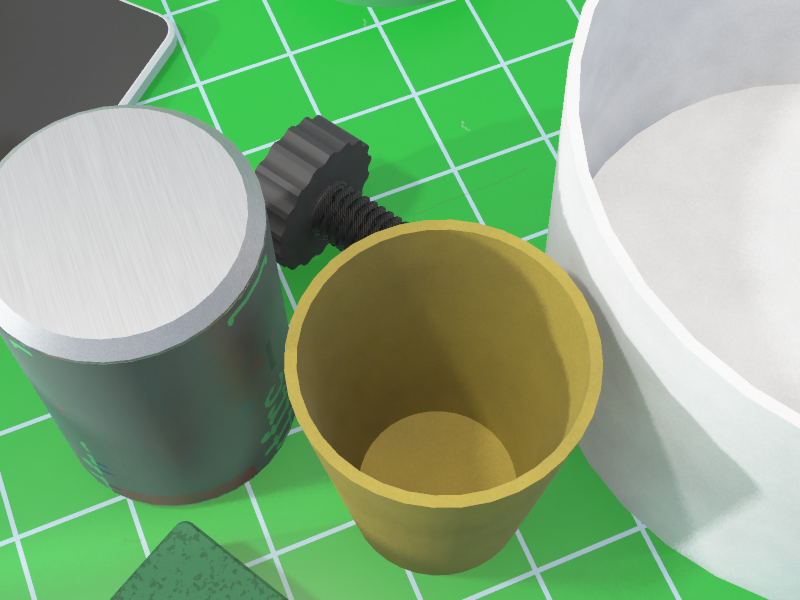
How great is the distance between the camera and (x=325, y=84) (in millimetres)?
475

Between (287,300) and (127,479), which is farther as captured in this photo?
(287,300)

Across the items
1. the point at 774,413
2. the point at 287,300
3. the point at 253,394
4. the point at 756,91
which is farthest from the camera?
the point at 756,91

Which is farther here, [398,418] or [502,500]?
[398,418]

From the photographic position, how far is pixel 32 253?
316mm

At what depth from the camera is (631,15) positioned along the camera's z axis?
38.6 centimetres

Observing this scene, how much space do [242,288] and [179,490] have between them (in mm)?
95

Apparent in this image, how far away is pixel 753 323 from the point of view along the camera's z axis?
1.389 ft

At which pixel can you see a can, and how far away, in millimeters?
(146, 300), 309 millimeters

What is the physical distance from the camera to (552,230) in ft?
1.23

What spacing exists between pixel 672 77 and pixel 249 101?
14.9cm

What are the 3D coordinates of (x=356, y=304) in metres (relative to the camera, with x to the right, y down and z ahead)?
(-0.012, 0.001, 0.348)

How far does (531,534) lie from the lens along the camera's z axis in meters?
0.40

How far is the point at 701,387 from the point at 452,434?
11.7 centimetres

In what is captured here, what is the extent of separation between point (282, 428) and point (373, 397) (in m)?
0.03

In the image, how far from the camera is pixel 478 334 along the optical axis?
0.37 m

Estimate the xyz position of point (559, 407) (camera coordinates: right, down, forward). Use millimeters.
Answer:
(42, 28, 347)

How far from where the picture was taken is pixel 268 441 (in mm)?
391
